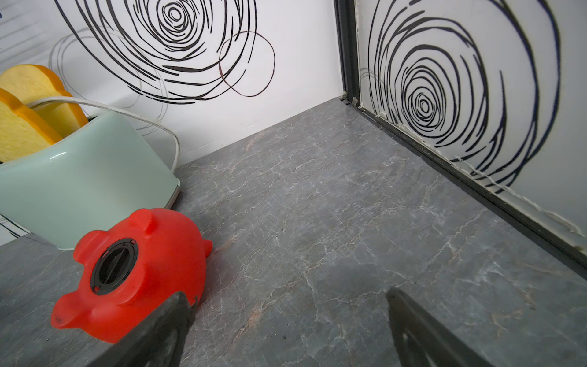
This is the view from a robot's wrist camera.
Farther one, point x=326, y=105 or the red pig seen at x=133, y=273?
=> point x=326, y=105
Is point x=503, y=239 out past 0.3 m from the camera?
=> no
